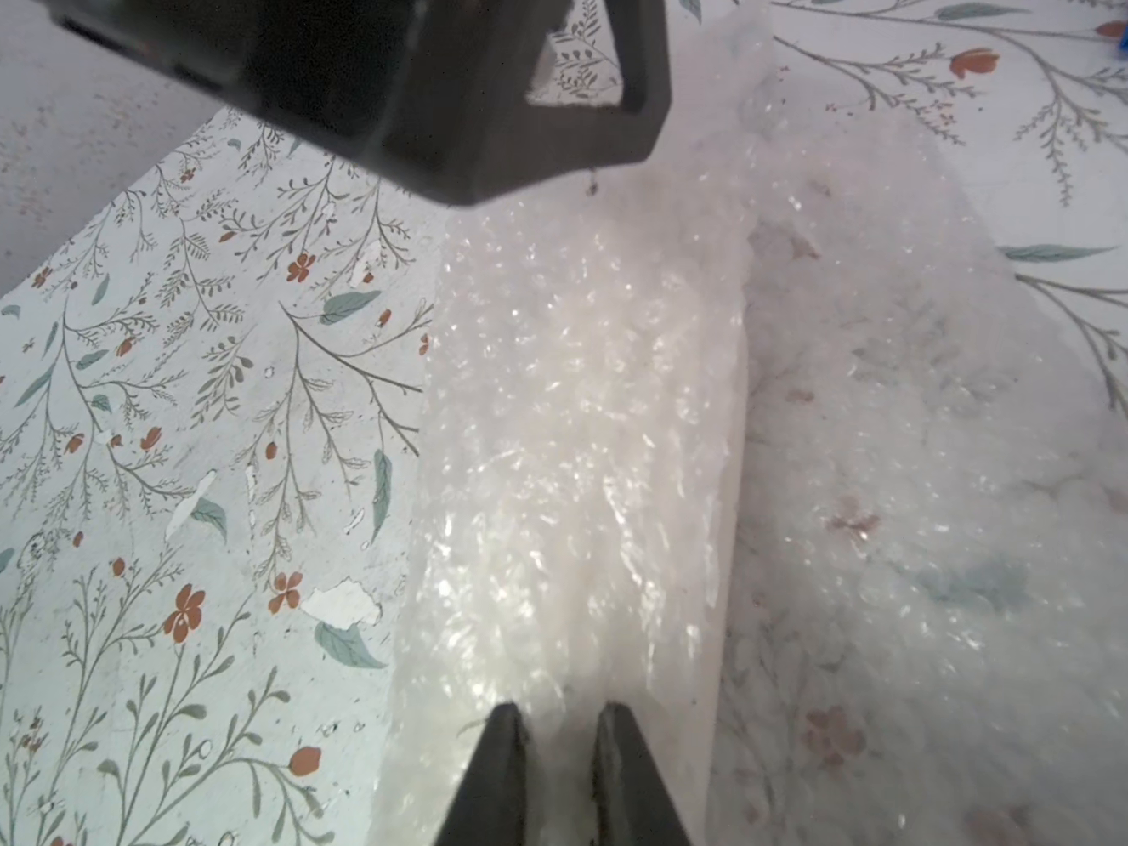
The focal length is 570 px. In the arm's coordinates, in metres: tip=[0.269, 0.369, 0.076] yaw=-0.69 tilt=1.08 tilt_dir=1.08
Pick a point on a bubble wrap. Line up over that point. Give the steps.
Bubble wrap: at (1019, 743)
Where the gripper would land: (648, 769)
Gap right in the picture ≈ 0.081 m
Gap up in the picture ≈ 0.004 m
Picture right, in the arm's axes = (cos(yaw), sin(yaw)) = (cos(-0.69), sin(-0.69)) = (0.771, -0.637)
Picture up, in the arm's axes = (-sin(yaw), cos(yaw)) = (0.637, 0.771)
Move = gap right × picture right + gap up × picture up = 0.081 × (0.771, -0.637) + 0.004 × (0.637, 0.771) = (0.065, -0.049) m
Goal = tip + move = (0.269, 0.369) + (0.065, -0.049) = (0.334, 0.320) m
Length of the move = √(0.065² + (-0.049)²) = 0.081 m
Lined up already (within 0.02 m)? 0.081 ≥ 0.02, so no
